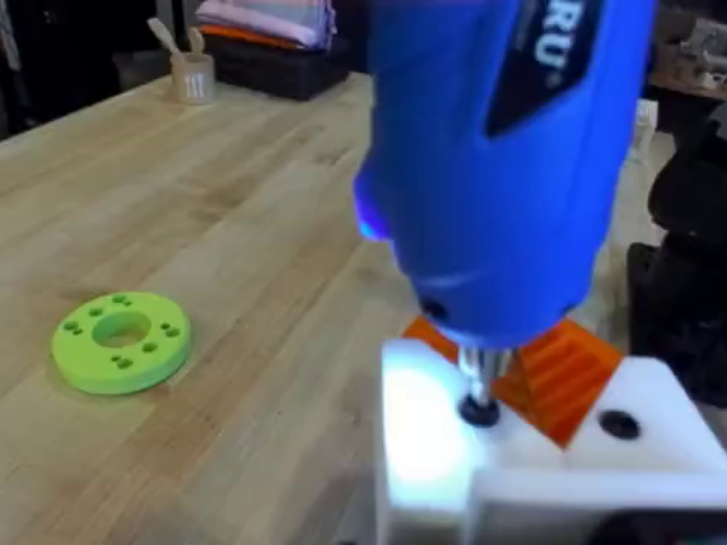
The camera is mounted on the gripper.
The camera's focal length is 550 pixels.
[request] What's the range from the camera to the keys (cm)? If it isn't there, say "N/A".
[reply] N/A
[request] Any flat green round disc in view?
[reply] Yep
